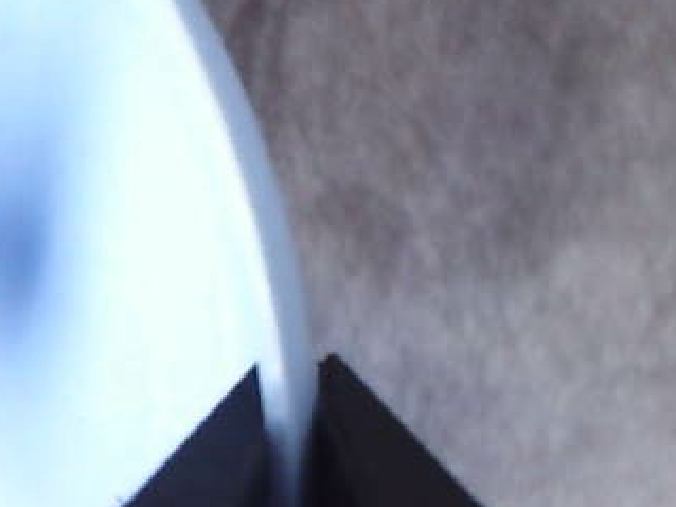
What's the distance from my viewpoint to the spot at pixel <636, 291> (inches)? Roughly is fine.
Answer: Approx. 8 inches
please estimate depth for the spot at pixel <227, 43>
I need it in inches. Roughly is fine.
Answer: Approx. 10 inches
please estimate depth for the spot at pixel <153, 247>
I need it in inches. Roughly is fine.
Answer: Approx. 5 inches
